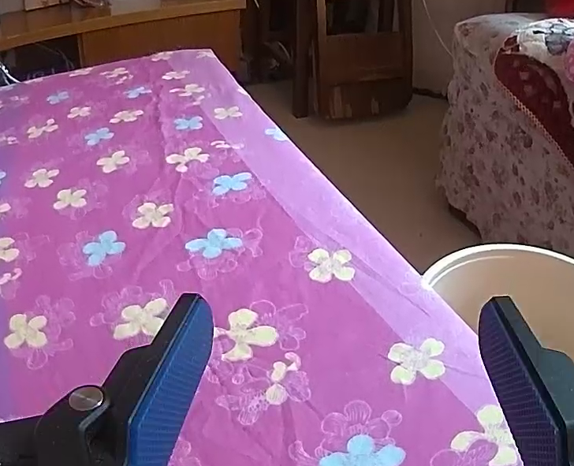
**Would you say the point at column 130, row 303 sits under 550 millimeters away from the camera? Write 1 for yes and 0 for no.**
1

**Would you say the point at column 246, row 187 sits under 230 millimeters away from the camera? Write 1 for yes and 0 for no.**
0

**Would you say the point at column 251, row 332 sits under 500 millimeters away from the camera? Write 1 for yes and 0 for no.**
1

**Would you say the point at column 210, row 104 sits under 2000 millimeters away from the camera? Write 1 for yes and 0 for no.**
1

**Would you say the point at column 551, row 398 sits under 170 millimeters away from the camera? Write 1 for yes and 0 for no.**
1

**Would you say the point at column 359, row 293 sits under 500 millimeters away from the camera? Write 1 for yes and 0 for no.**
1

